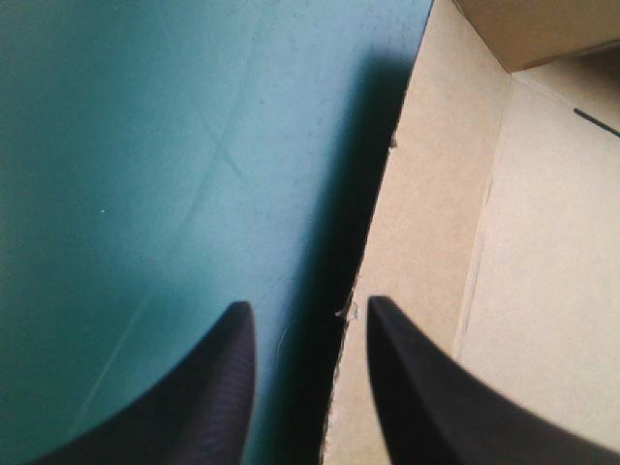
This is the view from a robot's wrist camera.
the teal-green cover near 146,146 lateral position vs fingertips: left: 7.6 centimeters
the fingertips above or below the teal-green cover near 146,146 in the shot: below
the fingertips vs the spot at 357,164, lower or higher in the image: lower
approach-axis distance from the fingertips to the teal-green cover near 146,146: 12.3 centimeters
